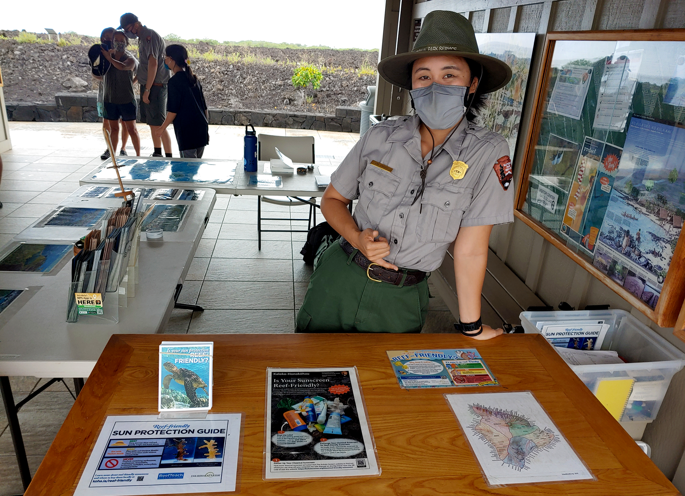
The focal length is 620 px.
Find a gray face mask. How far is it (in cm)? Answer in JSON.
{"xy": [439, 104], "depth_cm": 169.0}
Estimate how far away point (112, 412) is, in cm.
138.9
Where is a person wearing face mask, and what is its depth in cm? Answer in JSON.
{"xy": [417, 194], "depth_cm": 178.5}
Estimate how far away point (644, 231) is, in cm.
176.6
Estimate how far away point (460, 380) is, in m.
1.576
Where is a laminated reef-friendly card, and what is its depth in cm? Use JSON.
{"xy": [185, 379], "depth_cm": 141.5}
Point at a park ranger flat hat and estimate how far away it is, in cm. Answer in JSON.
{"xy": [445, 43], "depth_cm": 166.9}
